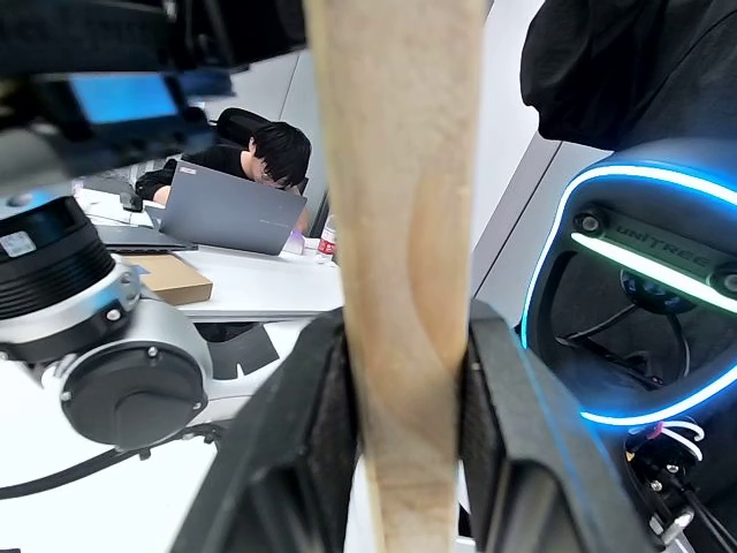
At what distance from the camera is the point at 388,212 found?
6.1 centimetres

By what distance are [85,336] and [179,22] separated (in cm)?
17.2

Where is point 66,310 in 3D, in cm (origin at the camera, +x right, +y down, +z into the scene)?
(-17.9, 0.9, 19.3)

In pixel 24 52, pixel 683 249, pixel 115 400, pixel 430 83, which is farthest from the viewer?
pixel 115 400

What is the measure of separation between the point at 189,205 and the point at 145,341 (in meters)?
0.764

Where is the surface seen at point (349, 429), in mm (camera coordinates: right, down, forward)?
(-9, 29, 75)

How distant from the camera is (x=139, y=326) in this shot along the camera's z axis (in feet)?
0.712

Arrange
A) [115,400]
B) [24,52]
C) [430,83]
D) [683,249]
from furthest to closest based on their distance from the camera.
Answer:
[115,400]
[683,249]
[24,52]
[430,83]

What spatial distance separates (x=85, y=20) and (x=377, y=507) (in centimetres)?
18.0

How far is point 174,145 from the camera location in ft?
0.488

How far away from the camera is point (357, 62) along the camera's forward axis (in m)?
0.054

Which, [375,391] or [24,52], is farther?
[24,52]

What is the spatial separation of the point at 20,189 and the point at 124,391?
135 millimetres

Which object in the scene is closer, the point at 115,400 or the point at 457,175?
the point at 457,175

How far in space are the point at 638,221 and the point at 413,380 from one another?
14.2 cm

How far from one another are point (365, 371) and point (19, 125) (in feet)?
0.485

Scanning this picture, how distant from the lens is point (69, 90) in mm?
121

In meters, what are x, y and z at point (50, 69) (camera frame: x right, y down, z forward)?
(-0.113, -0.074, 0.113)

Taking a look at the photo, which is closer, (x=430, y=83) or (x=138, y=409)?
(x=430, y=83)

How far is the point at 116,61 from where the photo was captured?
128mm

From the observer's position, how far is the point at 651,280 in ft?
0.522

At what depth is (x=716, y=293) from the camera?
139 millimetres

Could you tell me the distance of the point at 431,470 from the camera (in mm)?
82
